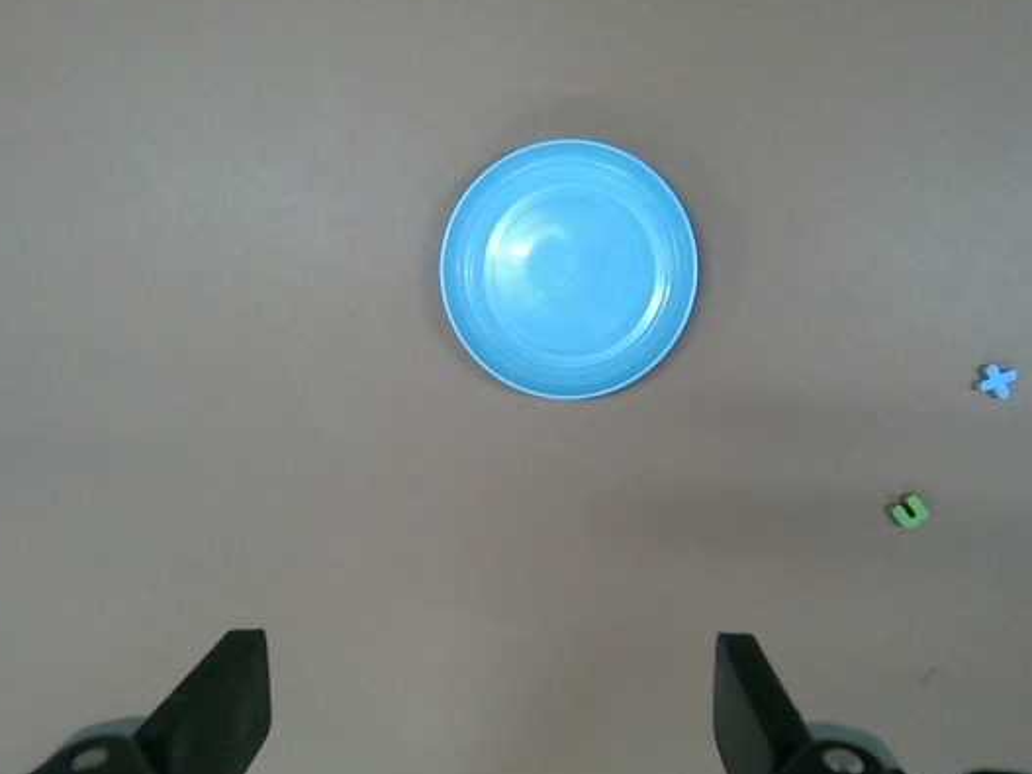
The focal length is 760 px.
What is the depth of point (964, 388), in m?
0.614
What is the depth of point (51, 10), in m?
0.599
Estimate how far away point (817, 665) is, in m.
0.646
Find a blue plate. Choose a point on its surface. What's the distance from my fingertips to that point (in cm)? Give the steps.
Where the fingertips would meet: at (491, 675), depth ≈ 16.4 cm
Blue plate: at (570, 267), depth ≈ 60.8 cm
Ahead = object depth - fingertip depth = 60.8 - 16.4 = 44.4 cm
Right of the fingertips ≈ 3.6 cm
Down from the fingertips ≈ -15.9 cm
Distance = √(ahead² + right² + down²) = √(44.4² + 3.6² + (-15.9)²) = 47.3 cm
